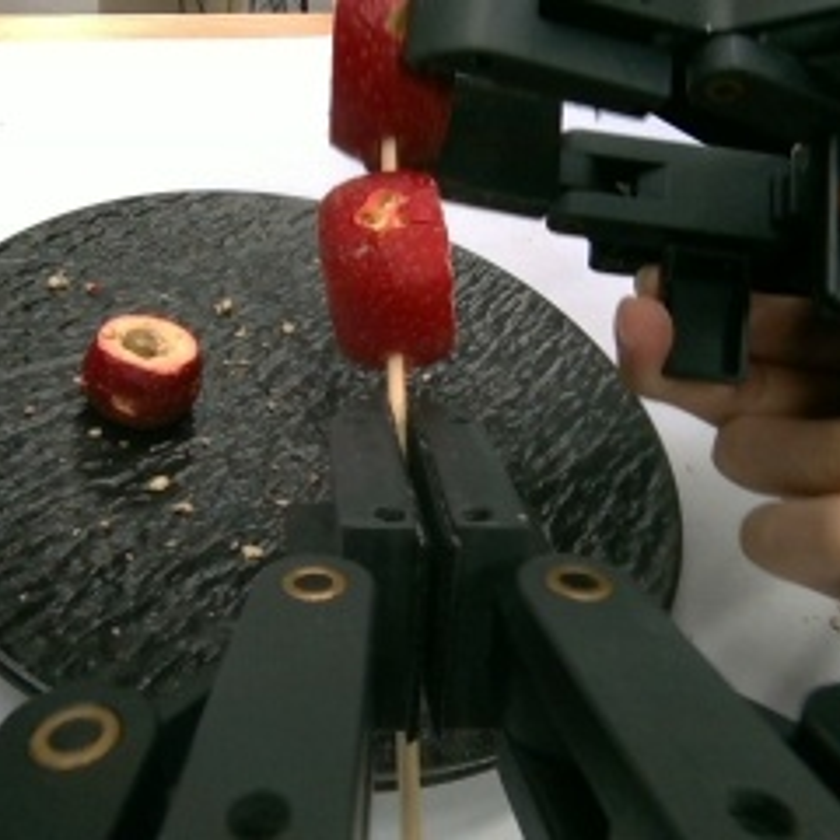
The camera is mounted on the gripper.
need width of the red-skinned fruit chunk at 383,225
Use mm. A rough figure will do. Number only.
Answer: 18
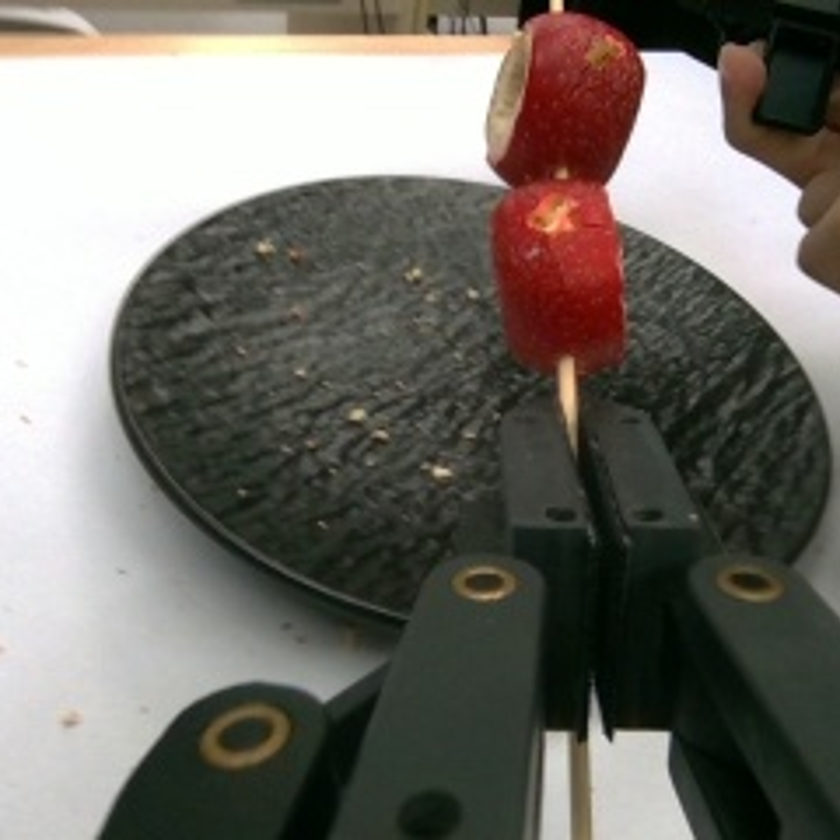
need width of the red fruit slice at 554,229
Use mm. A rough figure will do. Number only.
Answer: 18
